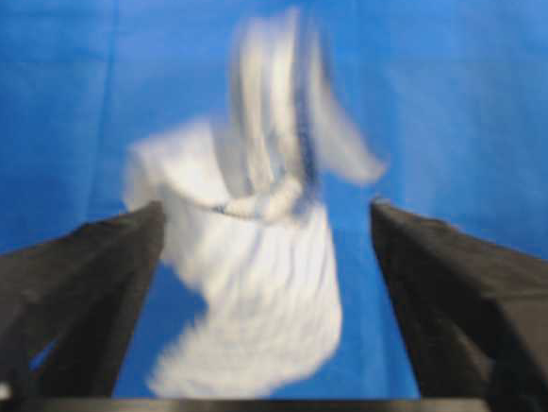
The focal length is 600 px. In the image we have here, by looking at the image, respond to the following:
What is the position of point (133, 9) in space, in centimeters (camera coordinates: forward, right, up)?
(67.7, -16.1, 22.4)

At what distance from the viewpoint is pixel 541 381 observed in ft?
0.289

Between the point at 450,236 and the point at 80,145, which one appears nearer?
the point at 450,236

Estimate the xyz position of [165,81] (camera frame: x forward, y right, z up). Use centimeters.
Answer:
(65.1, -11.8, 13.6)

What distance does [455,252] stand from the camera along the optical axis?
11.6 cm

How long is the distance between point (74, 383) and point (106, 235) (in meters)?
0.031

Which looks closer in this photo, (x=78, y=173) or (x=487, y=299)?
(x=487, y=299)

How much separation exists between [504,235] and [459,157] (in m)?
0.091

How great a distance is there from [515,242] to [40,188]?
0.474 m

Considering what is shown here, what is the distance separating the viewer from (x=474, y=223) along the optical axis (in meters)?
0.594

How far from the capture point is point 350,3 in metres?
0.674

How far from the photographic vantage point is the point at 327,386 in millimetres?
528

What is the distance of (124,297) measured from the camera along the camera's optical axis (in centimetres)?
14.0

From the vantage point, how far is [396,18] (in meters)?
0.669

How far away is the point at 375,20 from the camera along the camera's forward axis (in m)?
0.668

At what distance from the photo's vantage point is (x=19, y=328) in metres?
0.090

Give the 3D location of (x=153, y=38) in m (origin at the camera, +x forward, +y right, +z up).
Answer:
(0.666, -0.135, 0.188)

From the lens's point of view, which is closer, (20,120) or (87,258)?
(87,258)

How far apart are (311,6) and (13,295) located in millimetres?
633

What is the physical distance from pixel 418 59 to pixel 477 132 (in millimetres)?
104

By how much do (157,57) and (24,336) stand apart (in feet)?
1.982
